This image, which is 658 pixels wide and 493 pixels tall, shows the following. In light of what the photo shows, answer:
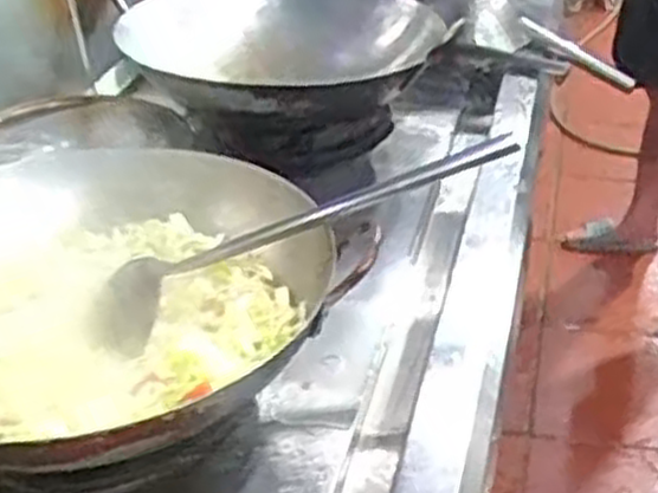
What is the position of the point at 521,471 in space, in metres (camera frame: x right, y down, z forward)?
(0.416, 0.488, 1.980)

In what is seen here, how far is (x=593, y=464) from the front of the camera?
200.6 centimetres

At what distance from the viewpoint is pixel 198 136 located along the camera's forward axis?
144.5 cm

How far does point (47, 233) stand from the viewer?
1155mm

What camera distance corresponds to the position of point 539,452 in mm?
2039

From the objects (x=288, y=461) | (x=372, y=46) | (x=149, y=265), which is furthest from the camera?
(x=372, y=46)

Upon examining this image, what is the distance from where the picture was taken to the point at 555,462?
200.5 cm

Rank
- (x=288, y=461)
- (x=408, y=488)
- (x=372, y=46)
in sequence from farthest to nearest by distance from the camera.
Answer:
(x=372, y=46) > (x=288, y=461) > (x=408, y=488)

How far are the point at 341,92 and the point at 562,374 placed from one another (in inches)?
43.48

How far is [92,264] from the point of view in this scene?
1.18m

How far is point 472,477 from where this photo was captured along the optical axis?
0.87 metres

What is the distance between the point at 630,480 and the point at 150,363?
1.29 metres

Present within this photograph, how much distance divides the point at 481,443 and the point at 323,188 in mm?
603

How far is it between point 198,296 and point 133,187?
195mm

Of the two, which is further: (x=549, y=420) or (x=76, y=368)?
(x=549, y=420)

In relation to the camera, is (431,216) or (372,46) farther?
(372,46)

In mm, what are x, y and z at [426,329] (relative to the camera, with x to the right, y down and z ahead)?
(125, 106, 1192)

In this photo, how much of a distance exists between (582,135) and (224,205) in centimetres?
183.9

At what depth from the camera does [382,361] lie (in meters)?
1.11

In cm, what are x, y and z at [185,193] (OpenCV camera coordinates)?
(-17.4, -6.4, 118.7)

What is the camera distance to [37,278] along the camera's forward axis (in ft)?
3.75

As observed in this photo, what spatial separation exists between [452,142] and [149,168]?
22.50 inches

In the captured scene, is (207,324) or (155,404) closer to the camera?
(155,404)
